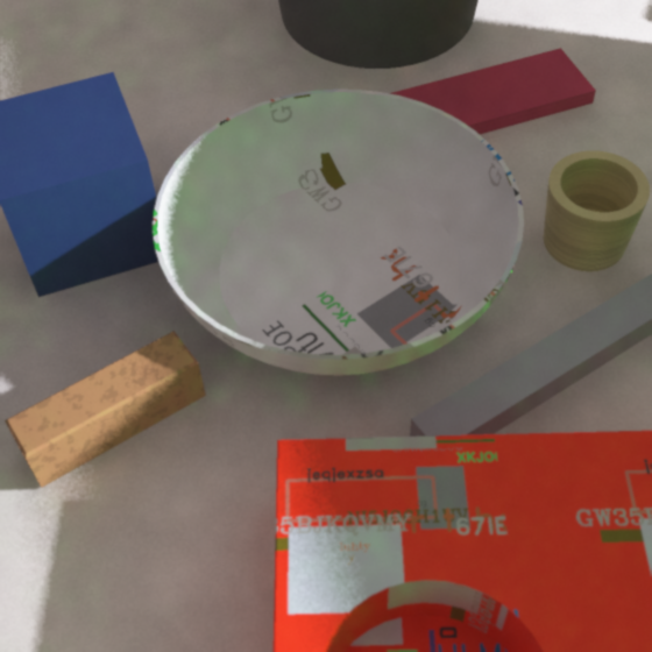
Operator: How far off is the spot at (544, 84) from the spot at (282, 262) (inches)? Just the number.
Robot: 5.1
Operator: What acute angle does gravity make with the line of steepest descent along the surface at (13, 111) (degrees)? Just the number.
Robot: 90
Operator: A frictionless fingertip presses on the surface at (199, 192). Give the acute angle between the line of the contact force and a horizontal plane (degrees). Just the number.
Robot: 30
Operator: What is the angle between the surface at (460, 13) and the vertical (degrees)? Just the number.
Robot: 7
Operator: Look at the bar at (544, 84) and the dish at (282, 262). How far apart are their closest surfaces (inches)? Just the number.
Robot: 0.6
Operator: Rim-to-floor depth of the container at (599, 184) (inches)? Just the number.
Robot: 0.9
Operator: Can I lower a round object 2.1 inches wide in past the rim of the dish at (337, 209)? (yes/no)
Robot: Yes.
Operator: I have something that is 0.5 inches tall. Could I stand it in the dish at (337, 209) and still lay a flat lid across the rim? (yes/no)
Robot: Yes.
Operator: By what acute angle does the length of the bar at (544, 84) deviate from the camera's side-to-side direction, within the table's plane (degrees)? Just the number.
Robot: 20
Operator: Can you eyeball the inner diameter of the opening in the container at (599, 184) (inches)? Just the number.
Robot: 1.0
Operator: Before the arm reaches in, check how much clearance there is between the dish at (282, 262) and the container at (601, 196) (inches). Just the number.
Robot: 0.5
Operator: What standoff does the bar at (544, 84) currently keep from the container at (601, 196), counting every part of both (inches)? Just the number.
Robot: 1.9
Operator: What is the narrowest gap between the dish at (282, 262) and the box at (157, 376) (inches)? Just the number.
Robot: 0.3
